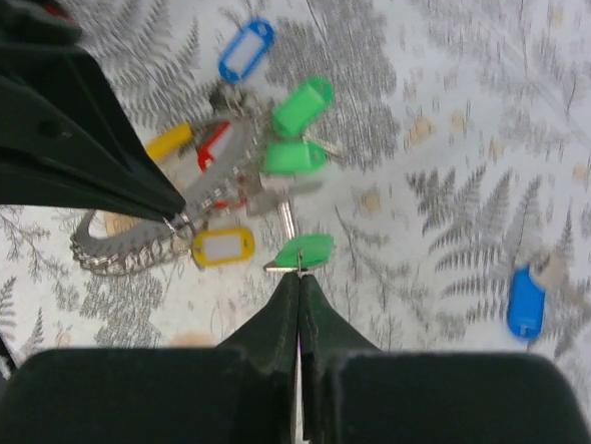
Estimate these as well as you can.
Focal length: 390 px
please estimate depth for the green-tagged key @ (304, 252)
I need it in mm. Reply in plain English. It's about 152 millimeters away.
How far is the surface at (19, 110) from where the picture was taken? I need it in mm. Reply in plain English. The camera is 110 millimeters from the surface at (19, 110).
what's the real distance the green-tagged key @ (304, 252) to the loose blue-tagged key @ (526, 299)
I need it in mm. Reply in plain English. About 181 millimeters, straight-line.
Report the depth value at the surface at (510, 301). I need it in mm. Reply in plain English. About 253 millimeters.
